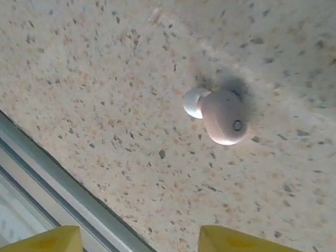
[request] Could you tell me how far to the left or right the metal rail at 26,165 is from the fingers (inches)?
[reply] Left: 3.3 in.
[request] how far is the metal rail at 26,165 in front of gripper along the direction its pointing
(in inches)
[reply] 5.8 in.
